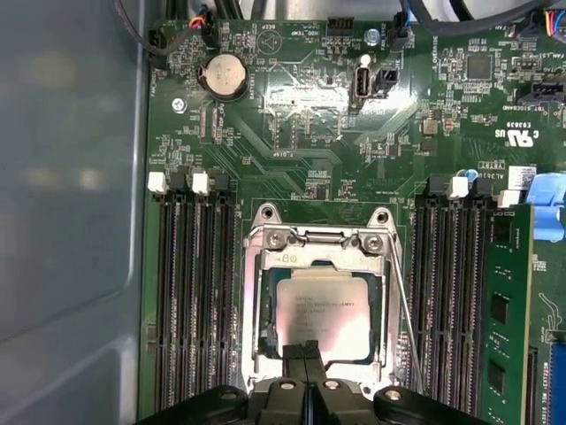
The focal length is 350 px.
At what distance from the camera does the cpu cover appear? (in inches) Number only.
6.7
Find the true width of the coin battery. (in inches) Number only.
0.9
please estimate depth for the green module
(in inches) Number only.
5.7
